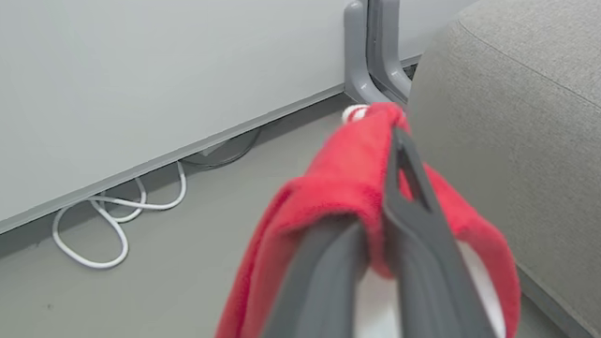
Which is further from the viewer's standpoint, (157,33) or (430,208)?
(157,33)

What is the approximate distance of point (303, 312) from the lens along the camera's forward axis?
6.4 cm

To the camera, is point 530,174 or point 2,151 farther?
point 2,151

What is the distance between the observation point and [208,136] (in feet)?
2.538

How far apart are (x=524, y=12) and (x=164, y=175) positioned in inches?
24.62

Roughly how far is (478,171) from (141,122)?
0.474 meters

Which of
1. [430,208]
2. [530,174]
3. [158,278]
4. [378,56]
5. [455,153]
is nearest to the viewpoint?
[430,208]

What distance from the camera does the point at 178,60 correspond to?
66.3 cm

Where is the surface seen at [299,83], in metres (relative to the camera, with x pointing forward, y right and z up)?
(0.799, -0.001, 0.148)

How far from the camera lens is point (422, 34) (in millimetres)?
878

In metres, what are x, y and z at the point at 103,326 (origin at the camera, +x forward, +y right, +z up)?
(0.650, -0.242, -0.195)

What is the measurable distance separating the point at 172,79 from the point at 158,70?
0.081ft

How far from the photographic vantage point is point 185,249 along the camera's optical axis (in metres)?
0.722

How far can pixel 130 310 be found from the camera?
0.662m

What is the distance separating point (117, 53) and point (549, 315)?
24.52 inches

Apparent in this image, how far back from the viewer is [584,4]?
45.3cm

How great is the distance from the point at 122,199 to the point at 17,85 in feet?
0.833

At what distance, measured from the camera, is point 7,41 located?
54.9 cm

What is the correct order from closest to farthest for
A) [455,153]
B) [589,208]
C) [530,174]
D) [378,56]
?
1. [589,208]
2. [530,174]
3. [455,153]
4. [378,56]

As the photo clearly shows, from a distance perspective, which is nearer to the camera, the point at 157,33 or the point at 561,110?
the point at 561,110

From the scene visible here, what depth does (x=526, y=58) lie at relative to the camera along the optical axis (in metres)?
0.424

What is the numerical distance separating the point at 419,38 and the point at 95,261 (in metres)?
0.673

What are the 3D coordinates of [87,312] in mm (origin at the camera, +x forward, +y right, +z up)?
(666, -268, -181)
